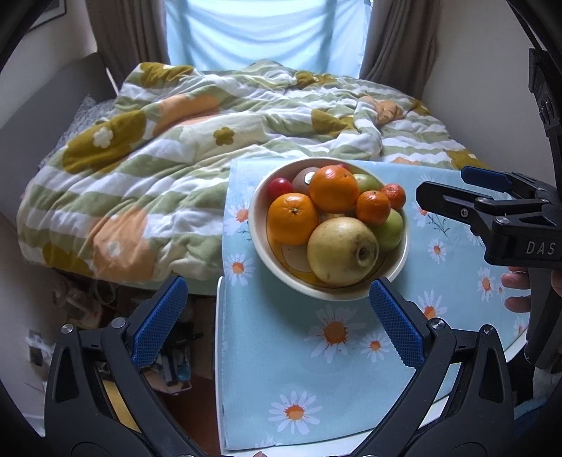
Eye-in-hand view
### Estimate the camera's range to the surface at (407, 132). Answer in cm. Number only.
77.5

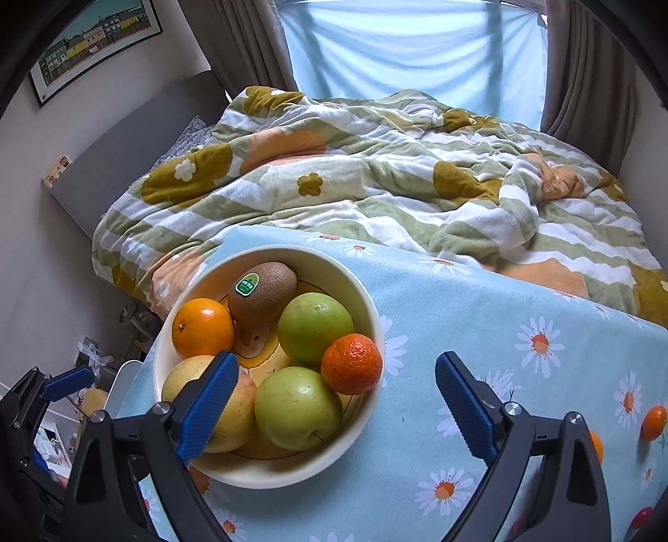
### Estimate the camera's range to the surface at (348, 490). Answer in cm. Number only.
13.7

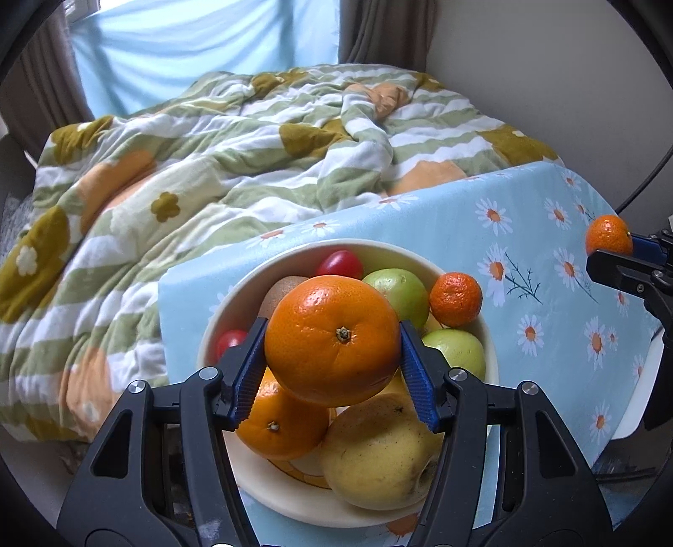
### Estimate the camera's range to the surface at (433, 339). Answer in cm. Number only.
14.0

